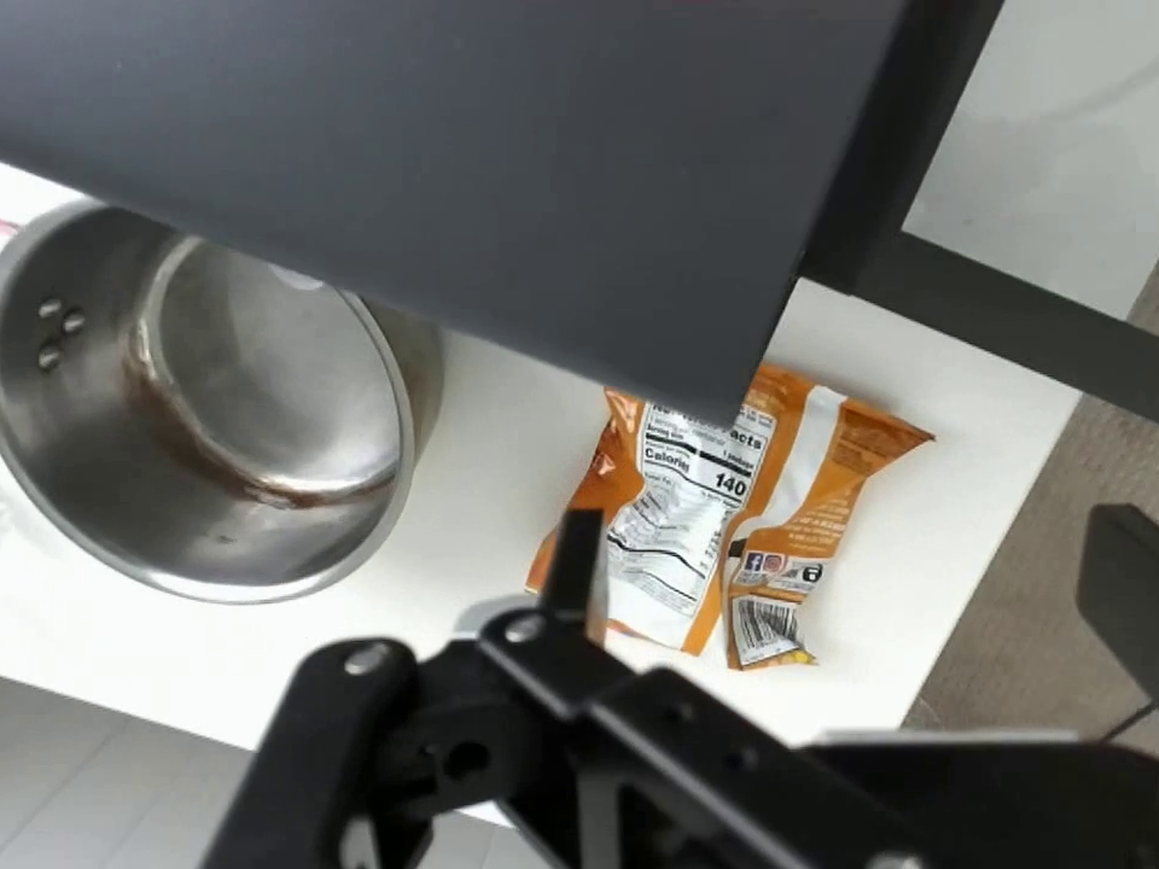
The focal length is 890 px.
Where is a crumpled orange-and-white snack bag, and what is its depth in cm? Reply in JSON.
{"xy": [710, 520], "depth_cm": 34.4}
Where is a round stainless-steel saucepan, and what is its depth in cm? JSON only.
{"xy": [178, 506], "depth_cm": 36.6}
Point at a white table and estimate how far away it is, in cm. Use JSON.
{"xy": [490, 483], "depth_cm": 39.6}
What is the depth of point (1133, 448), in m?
1.18
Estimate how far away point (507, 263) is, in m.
0.15
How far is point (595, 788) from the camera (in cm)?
9.5
